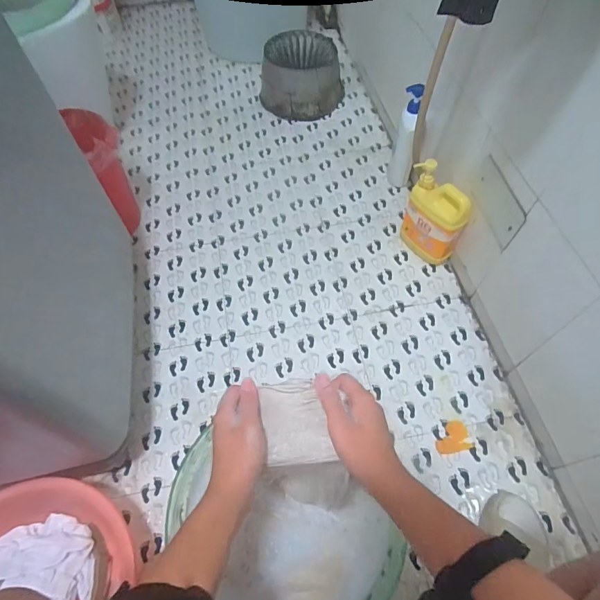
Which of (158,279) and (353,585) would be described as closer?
(353,585)

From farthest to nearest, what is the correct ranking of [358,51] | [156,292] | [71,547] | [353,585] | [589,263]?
[358,51] → [156,292] → [71,547] → [589,263] → [353,585]

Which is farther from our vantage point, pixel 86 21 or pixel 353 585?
pixel 86 21

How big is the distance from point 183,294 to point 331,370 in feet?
1.383

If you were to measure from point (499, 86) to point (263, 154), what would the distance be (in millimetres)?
733

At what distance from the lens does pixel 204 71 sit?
4.977 feet

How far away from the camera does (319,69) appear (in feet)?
4.187

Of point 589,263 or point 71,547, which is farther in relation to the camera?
point 71,547

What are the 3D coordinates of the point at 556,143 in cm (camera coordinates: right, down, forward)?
(40.9, -24.9, 63.4)

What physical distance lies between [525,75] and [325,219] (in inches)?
22.69

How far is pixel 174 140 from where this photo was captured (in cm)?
131.9

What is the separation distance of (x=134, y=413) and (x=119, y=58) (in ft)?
4.664

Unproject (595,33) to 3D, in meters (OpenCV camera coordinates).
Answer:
(0.392, -0.353, 0.528)

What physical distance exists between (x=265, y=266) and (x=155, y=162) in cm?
54.8

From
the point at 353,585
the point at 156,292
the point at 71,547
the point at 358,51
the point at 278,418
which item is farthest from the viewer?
the point at 358,51

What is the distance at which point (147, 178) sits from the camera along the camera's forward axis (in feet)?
4.029

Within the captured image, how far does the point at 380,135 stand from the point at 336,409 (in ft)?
3.683

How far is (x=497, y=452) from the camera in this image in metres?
0.810

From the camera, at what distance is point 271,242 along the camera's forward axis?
1087 mm

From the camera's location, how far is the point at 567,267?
25.96 inches

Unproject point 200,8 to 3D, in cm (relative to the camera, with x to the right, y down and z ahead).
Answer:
(-37.1, -108.7, 148.6)

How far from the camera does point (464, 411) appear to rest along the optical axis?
84.9 centimetres

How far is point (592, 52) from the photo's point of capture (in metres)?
0.538
